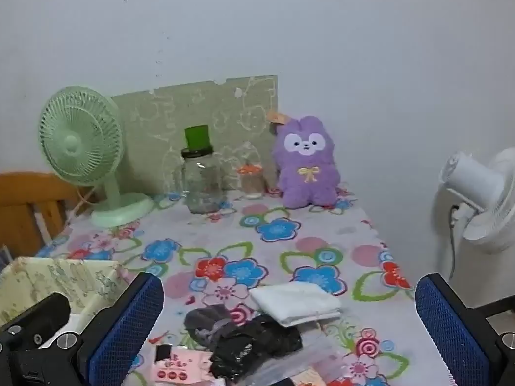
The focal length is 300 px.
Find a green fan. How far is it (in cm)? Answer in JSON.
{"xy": [81, 135], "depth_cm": 48.5}
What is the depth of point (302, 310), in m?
0.30
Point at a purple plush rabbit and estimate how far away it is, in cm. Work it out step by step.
Location: (310, 177)
Opposite edges: (277, 167), (333, 158)
Size in the image = √((333 − 277)² + (167 − 158)²) = 57 px
Actual size ≈ 12.6 cm
Distance from the camera = focal length × actual size / size in the image = 300 × 12.6 / 57 = 66.3 cm
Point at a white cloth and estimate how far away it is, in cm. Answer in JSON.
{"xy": [293, 303], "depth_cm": 30.3}
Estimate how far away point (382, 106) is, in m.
0.74
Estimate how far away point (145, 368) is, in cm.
26.6
